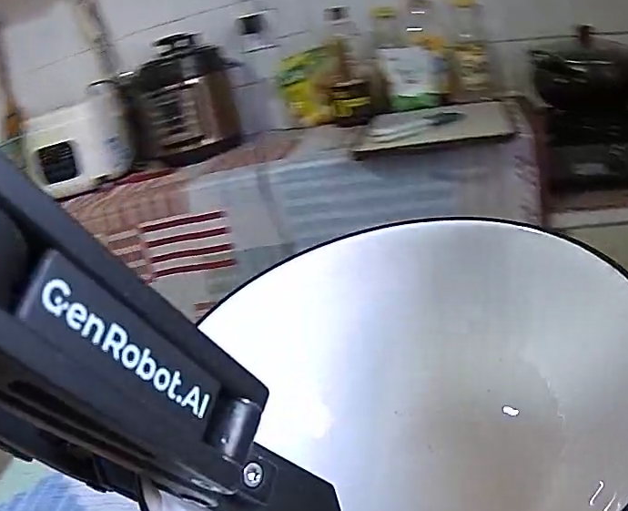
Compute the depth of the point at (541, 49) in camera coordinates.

1.356 m

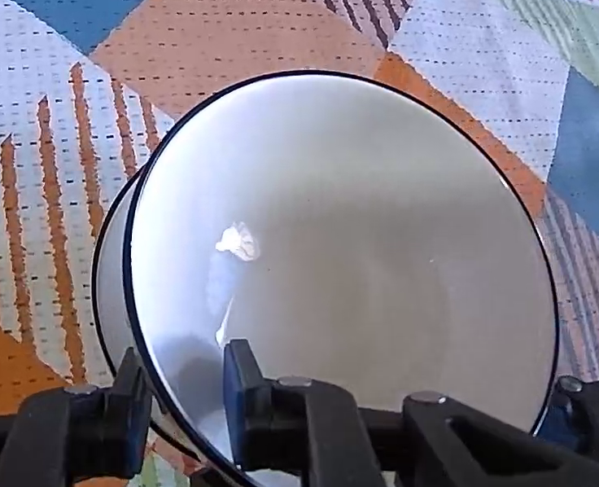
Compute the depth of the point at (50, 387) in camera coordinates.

0.217 m

